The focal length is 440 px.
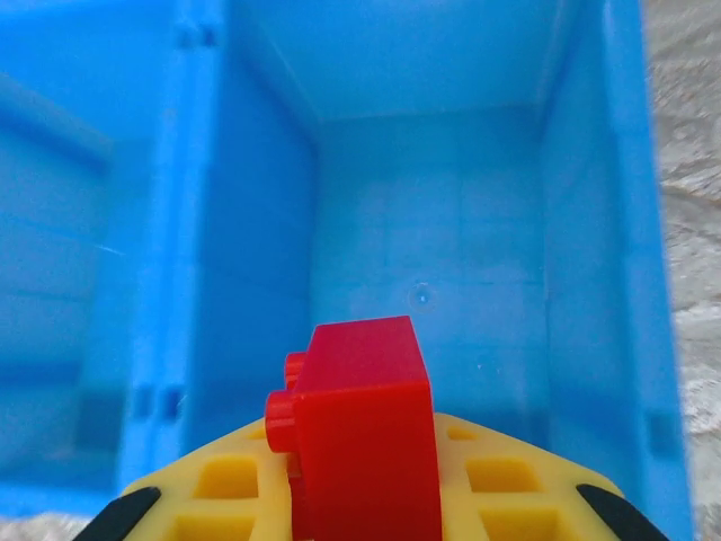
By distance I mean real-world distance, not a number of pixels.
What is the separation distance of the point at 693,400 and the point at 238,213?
0.224m

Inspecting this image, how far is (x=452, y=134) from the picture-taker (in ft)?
0.817

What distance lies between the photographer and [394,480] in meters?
0.059

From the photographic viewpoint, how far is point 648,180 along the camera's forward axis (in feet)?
0.400

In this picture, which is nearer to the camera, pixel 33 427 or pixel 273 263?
pixel 273 263

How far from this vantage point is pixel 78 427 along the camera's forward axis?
10.65 inches

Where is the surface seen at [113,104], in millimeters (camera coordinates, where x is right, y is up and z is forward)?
(-146, 98, 255)

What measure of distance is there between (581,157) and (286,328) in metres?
0.150

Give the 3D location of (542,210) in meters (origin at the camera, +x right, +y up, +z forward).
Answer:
(0.094, 0.032, 0.230)

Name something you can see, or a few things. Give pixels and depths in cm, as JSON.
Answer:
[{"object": "divider", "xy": [187, 225], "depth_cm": 15.2}]

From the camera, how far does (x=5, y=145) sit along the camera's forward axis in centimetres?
23.5

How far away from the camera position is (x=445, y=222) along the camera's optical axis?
0.797ft

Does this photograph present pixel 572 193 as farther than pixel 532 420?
No

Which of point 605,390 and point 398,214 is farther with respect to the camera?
point 398,214

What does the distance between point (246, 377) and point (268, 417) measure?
125 mm

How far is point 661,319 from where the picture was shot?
11.5cm

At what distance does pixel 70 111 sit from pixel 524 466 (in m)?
0.307

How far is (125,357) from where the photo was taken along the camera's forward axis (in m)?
0.273
